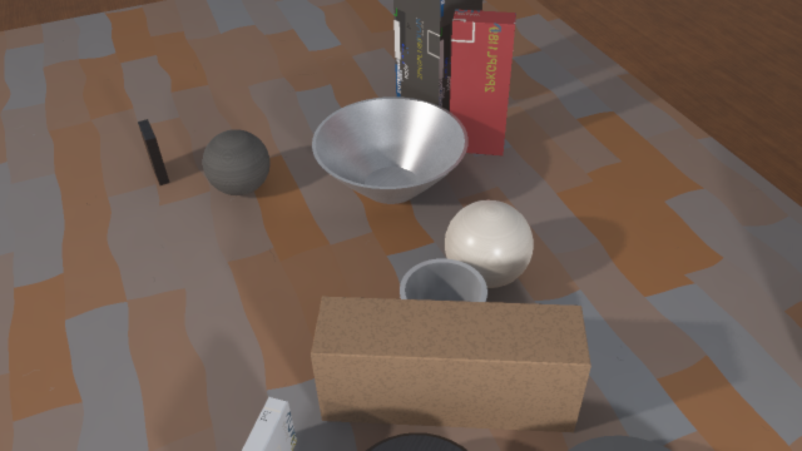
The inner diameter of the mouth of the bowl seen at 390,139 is 4.9 in.
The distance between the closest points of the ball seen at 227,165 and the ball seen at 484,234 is 6.7 in.
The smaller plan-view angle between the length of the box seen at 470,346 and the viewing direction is 85 degrees.
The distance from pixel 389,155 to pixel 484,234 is 7.0 in.
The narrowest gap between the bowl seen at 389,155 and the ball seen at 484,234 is 1.4 in.
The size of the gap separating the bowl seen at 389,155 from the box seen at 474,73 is 0.2 in.
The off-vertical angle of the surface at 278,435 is 1 degree.
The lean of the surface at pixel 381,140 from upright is 40 degrees.
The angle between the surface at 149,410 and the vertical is 90 degrees.
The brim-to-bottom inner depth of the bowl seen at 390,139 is 1.9 in.
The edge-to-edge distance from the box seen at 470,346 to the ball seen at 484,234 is 2.2 in.
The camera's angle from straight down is 47 degrees.
